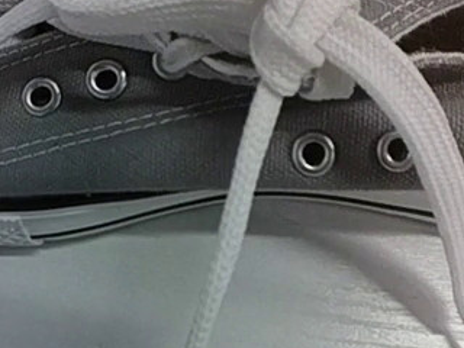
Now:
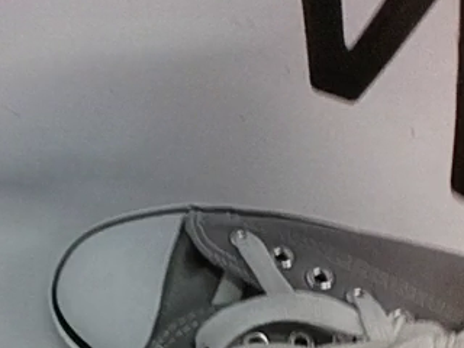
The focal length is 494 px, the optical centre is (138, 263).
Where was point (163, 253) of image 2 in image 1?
out of view
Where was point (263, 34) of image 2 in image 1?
out of view
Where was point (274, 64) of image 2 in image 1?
out of view
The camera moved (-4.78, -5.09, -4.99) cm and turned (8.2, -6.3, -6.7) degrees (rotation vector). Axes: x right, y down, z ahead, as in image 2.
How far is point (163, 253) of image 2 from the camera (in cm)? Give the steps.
Same point in image 1: out of view, so can't triangulate
Depth ≈ 18.8 cm
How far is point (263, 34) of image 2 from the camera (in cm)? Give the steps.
Same point in image 1: out of view, so can't triangulate
Depth ≈ 26.8 cm
